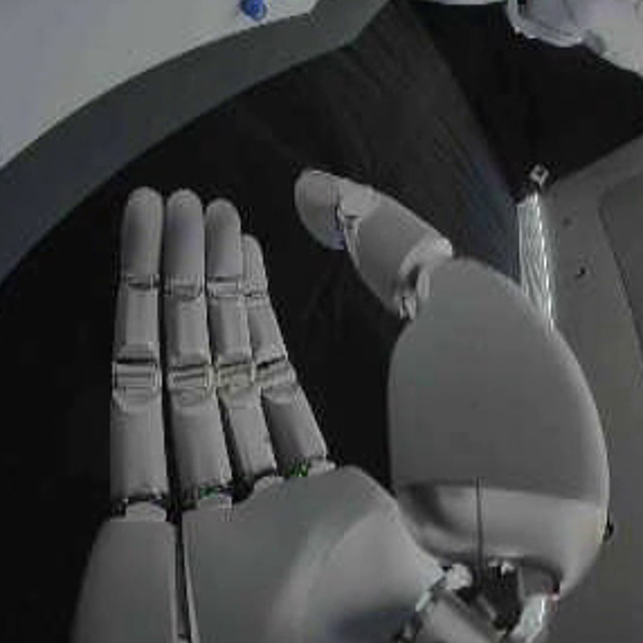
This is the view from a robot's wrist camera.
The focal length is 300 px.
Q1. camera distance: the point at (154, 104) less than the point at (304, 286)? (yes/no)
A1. Yes

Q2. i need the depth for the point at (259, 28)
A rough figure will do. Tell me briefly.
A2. Maybe 11 inches.

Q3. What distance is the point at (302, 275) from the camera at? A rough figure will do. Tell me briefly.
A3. 29 inches, roughly.

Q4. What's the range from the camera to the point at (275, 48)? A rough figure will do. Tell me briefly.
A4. Roughly 15 inches.

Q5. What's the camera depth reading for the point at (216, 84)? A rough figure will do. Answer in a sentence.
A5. The point at (216, 84) sits about 13 inches away.

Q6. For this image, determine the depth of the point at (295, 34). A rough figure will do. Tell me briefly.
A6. Depth: 15 inches.

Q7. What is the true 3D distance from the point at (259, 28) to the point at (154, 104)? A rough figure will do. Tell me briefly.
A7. Roughly 6 inches.

